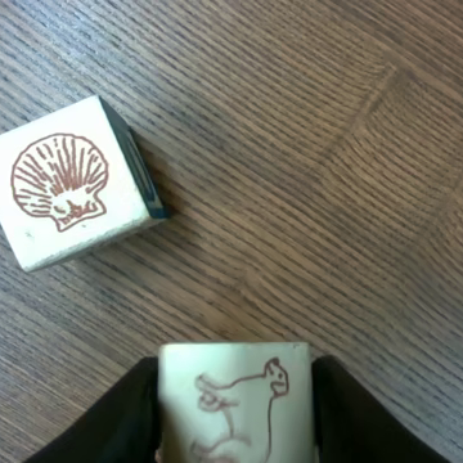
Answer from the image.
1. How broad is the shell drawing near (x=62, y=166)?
about 0.8 inches
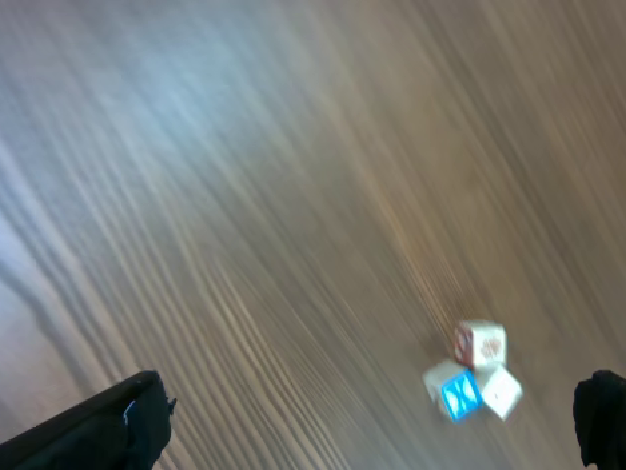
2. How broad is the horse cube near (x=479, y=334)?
about 1.6 inches
